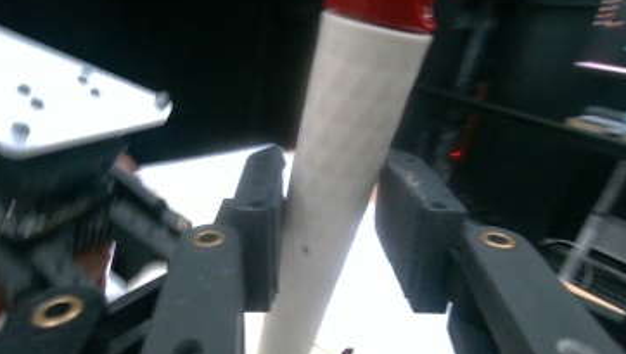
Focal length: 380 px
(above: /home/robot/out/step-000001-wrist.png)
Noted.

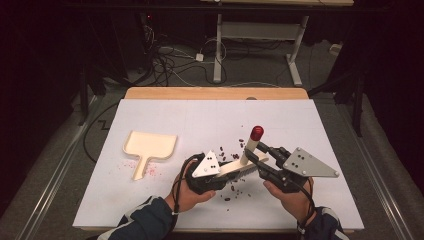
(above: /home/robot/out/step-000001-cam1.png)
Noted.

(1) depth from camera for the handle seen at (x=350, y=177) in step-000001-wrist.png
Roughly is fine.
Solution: The handle seen at (x=350, y=177) in step-000001-wrist.png has a depth from the camera of 92 mm.
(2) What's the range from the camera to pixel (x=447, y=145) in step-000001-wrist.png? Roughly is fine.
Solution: Pixel (x=447, y=145) in step-000001-wrist.png sits 1929 mm from the camera.
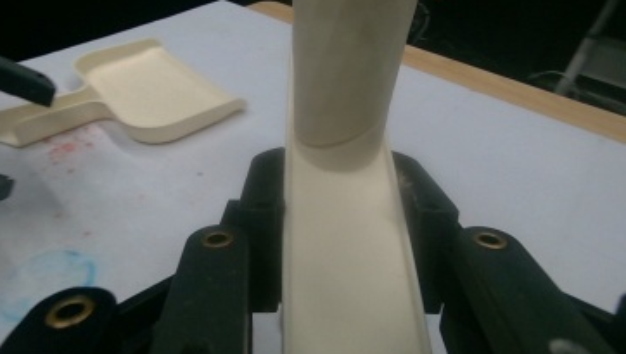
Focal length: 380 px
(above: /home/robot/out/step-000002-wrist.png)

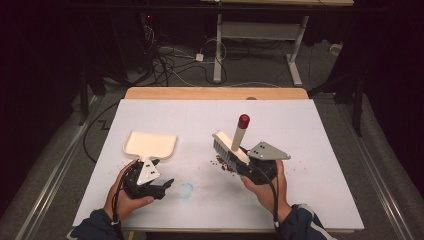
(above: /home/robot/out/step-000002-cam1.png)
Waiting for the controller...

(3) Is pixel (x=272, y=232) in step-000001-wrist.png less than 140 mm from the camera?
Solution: Yep
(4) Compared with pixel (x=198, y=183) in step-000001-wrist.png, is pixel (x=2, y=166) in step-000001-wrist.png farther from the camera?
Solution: Nope
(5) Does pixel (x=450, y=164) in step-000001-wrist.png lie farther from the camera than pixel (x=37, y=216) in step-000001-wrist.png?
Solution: Yep
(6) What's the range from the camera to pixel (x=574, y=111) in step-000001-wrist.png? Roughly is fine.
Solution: From the lens, pixel (x=574, y=111) in step-000001-wrist.png is about 1863 mm away.
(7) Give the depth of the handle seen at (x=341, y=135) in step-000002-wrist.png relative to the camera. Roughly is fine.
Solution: The photo places the handle seen at (x=341, y=135) in step-000002-wrist.png at a depth of 93 mm.
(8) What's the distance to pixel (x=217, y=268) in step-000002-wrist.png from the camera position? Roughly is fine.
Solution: Measured from the camera, pixel (x=217, y=268) in step-000002-wrist.png is 64 mm away.
